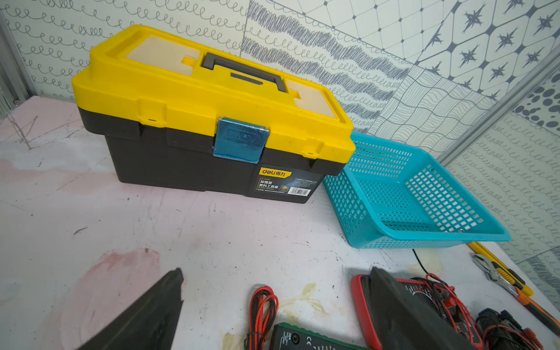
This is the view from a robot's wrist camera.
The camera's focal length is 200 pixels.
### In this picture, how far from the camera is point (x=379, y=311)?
8.9 centimetres

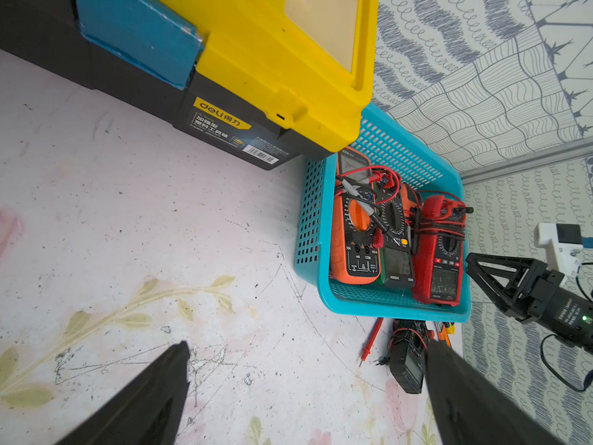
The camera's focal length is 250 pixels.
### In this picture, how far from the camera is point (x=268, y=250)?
33.8 centimetres

